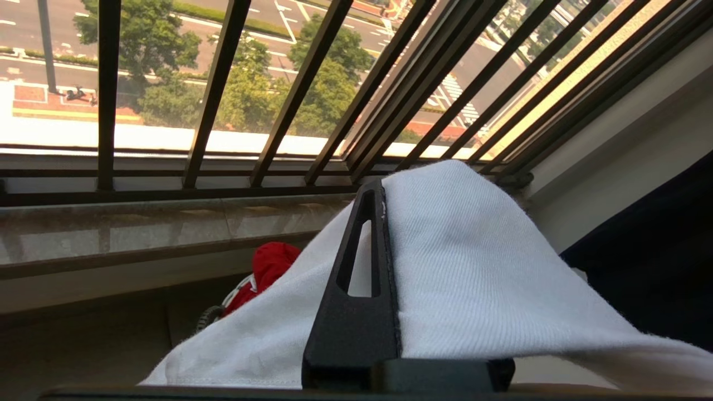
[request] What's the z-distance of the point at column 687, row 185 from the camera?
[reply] approx. 53.4 centimetres
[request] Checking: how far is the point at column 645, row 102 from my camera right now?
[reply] approx. 87.1 centimetres
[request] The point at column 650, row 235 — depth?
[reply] approx. 58.6 centimetres
